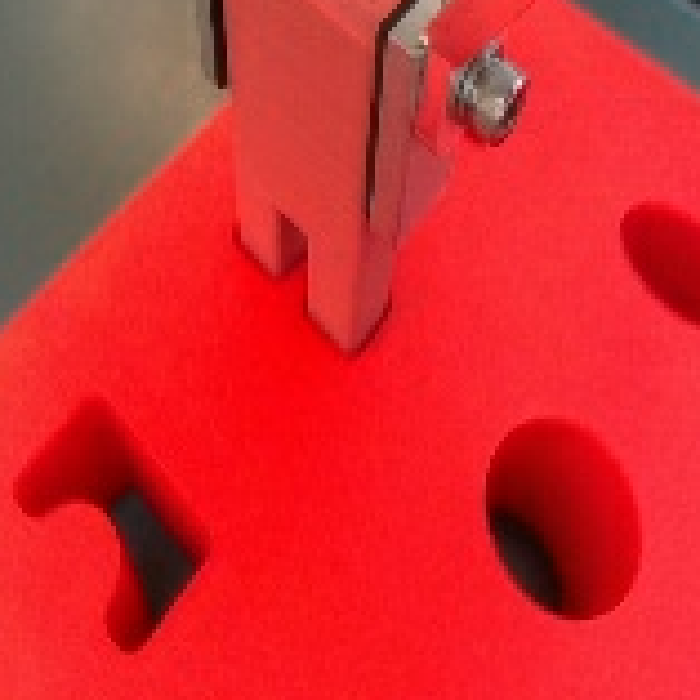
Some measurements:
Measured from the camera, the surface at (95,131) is 26 cm away.
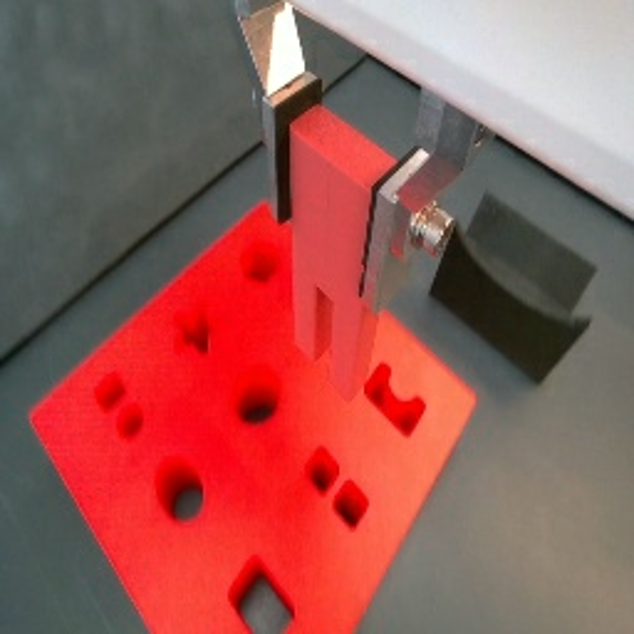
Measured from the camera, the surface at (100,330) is 35 cm away.
